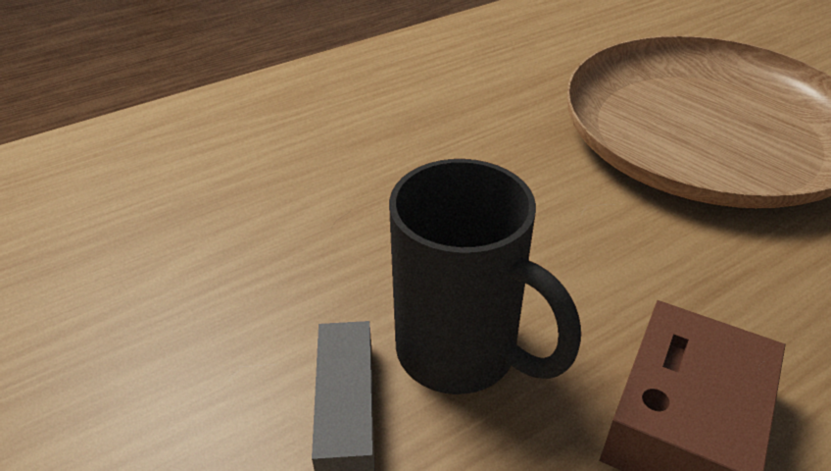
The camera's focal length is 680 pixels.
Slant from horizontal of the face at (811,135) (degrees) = 1
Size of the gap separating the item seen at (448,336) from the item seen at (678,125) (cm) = 14
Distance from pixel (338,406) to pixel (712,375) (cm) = 17
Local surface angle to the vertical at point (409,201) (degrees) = 0
